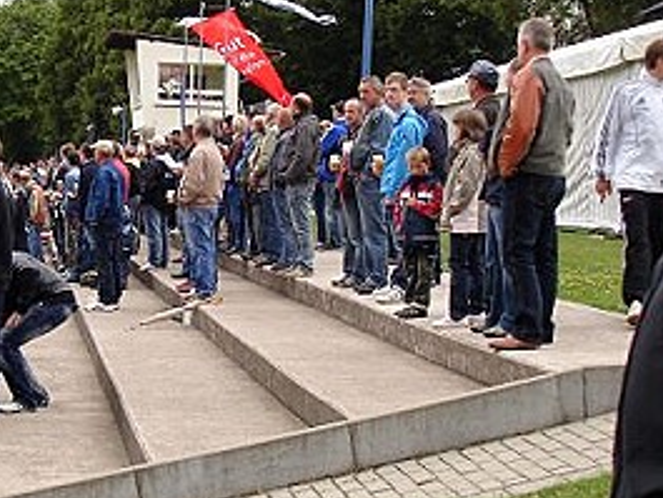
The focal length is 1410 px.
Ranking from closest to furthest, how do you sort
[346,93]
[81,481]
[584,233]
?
[81,481] → [584,233] → [346,93]

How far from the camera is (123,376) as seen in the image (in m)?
12.4

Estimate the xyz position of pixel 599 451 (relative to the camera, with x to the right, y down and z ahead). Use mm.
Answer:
(1444, 1100, 7925)

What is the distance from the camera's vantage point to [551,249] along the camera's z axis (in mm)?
9450

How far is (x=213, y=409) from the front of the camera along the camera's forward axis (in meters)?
10.9

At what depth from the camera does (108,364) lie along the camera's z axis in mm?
13172

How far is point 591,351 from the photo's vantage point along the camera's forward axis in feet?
31.1

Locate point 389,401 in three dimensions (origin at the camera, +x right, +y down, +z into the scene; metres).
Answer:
(0.37, 1.01, 9.46)

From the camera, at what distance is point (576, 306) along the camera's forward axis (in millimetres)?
12352

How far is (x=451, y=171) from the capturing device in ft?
36.7

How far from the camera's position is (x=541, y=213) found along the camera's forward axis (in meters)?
9.24

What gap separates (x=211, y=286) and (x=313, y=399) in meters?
6.76

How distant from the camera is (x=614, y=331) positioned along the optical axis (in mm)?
10566

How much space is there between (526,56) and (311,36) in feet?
162

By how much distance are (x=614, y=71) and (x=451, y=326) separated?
11.3 meters

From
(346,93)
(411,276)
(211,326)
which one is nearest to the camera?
(411,276)

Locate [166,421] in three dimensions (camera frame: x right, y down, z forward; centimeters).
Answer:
(-122, 127, 1037)

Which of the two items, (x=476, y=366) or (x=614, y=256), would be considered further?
(x=614, y=256)

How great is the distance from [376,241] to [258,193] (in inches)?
197

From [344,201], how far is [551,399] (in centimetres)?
620

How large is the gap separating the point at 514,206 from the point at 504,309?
115 centimetres

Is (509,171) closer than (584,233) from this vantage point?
Yes

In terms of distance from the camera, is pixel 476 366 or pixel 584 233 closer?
pixel 476 366
